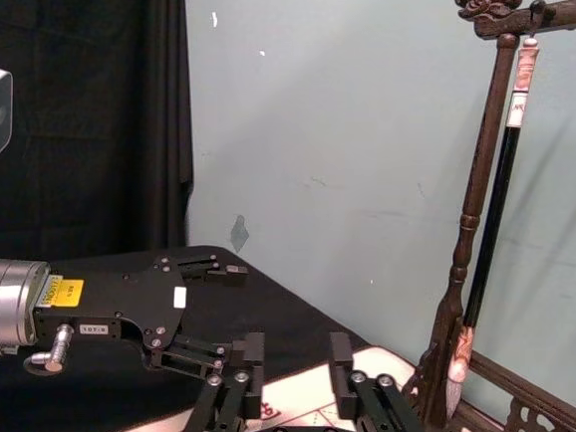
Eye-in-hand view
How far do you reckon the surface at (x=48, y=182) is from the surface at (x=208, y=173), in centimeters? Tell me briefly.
roughly 31.9 centimetres

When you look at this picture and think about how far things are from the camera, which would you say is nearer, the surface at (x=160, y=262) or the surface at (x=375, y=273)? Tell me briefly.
Pretty sure it's the surface at (x=160, y=262).

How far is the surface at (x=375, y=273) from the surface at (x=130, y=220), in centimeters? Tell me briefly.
62.7 centimetres or so.

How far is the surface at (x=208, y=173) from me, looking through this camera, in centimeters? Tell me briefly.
Approximately 86.8 centimetres.

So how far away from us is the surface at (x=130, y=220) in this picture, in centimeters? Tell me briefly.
The surface at (x=130, y=220) sits about 90.1 centimetres away.

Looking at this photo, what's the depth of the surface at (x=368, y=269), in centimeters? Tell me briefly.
The depth is 50.6 centimetres.

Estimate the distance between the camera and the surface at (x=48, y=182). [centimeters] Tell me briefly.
That's 76.2 centimetres.

